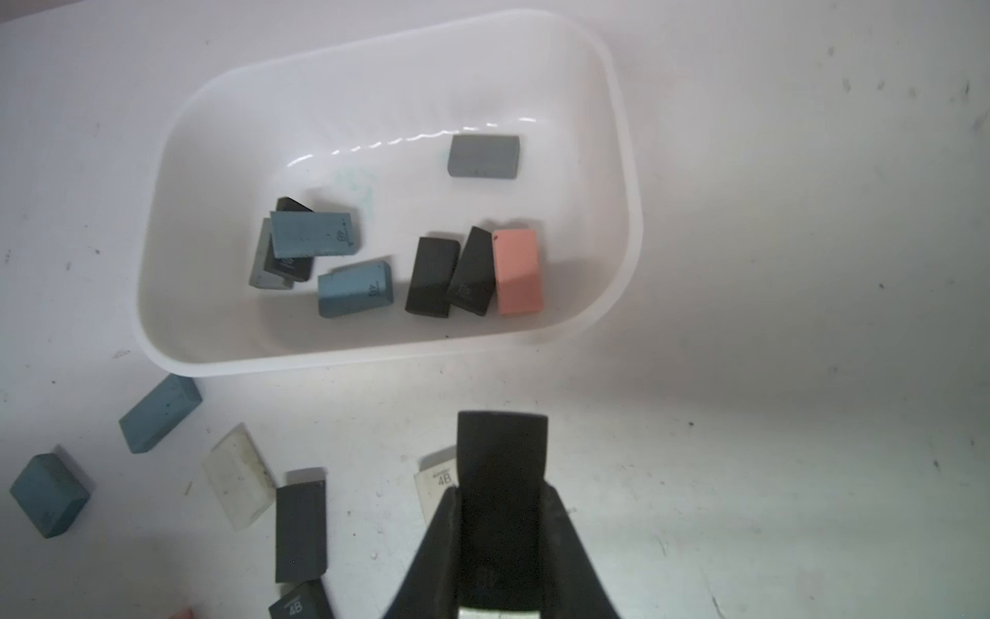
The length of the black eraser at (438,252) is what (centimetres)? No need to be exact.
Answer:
It comes to about 5 centimetres.
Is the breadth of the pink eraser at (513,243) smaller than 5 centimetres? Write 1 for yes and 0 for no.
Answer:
1
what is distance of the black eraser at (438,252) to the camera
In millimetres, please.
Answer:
The black eraser at (438,252) sits about 211 millimetres away.
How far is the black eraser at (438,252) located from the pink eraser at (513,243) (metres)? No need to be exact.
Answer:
Estimated: 0.05 metres.
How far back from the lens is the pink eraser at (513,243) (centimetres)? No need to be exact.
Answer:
Its depth is about 20 centimetres.
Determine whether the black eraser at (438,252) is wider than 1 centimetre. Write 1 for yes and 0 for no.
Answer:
1
